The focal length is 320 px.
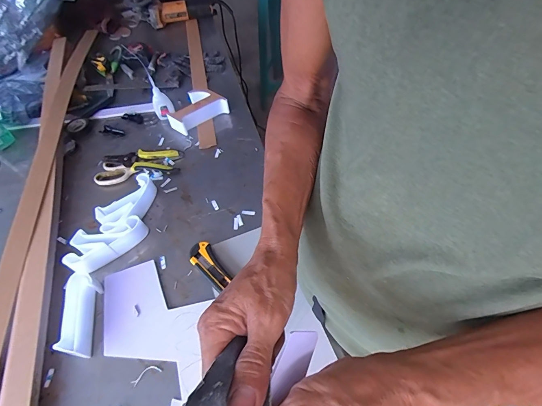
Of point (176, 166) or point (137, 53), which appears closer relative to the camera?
point (176, 166)

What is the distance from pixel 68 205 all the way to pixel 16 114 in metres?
0.361

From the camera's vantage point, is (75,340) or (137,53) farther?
(137,53)

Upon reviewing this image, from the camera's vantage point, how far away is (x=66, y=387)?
46.0 cm

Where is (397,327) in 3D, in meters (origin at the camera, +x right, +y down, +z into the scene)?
(0.115, 0.113, 0.288)

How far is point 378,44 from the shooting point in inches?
8.13

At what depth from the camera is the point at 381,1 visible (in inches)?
7.63

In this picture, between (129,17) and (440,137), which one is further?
(129,17)

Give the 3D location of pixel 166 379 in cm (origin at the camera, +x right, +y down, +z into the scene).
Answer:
(-14.9, 25.2, 45.2)

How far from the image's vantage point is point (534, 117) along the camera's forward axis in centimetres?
15.9

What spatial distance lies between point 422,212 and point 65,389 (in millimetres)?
533

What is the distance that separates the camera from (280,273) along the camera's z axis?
251mm

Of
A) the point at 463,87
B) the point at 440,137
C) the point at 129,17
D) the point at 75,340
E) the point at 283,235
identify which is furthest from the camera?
the point at 129,17

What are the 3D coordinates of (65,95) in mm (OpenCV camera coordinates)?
(-537, -281, 834)

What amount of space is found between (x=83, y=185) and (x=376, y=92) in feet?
2.217

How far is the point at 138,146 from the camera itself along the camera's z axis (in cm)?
75.1

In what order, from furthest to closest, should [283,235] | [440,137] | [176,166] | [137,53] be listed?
[137,53] > [176,166] > [283,235] > [440,137]

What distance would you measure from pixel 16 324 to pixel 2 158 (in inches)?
18.22

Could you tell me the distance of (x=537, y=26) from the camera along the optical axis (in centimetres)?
13.8

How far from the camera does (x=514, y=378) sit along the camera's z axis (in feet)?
0.688

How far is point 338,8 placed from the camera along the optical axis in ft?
0.756

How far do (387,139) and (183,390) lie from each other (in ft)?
1.369

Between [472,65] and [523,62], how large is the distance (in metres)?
0.023
